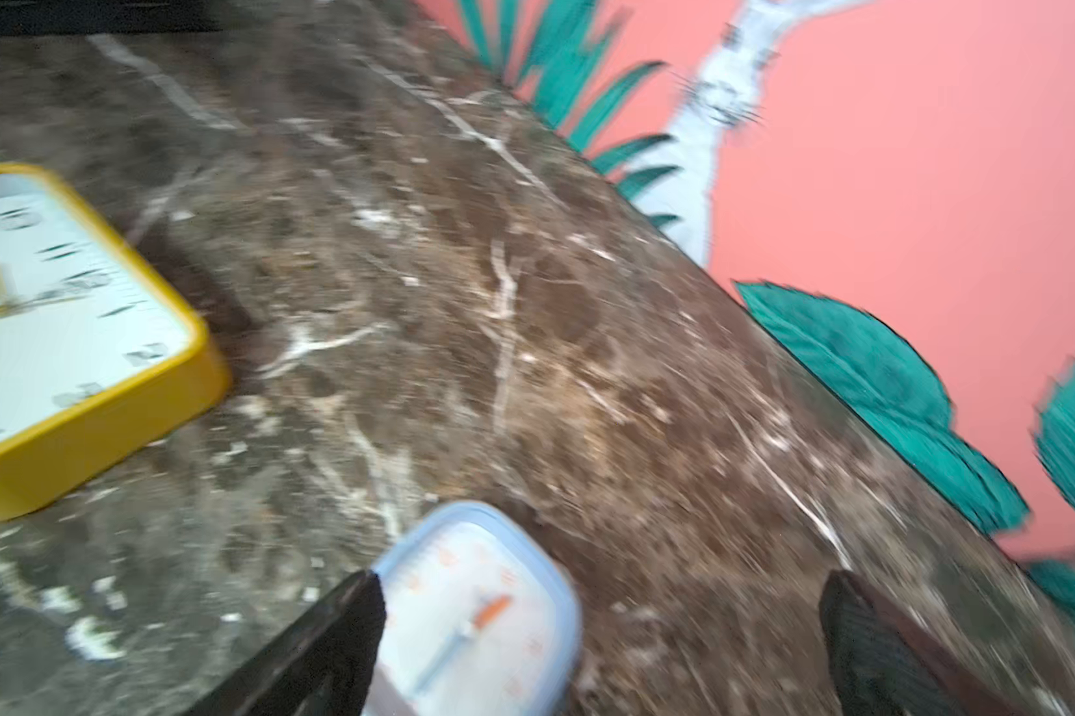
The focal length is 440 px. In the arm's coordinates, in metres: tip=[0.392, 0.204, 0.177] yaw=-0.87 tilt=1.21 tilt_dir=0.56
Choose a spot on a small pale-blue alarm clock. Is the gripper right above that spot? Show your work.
Small pale-blue alarm clock: pixel (473, 615)
Where the gripper would land: (495, 667)
Gap right in the picture ≈ -0.013 m
Gap up in the picture ≈ 0.017 m
Picture right, in the arm's axes = (cos(yaw), sin(yaw)) = (cos(-0.87), sin(-0.87)) = (0.645, -0.764)
Picture up, in the arm's axes = (-sin(yaw), cos(yaw)) = (0.764, 0.645)
Move = gap right × picture right + gap up × picture up = -0.013 × (0.645, -0.764) + 0.017 × (0.764, 0.645) = (0.005, 0.021) m
Target = tip + move = (0.392, 0.204) + (0.005, 0.021) = (0.397, 0.225) m
Distance to move = √(0.005² + 0.021²) = 0.022 m
Lined up (within 0.02 m)? 0.022 ≥ 0.02, so no
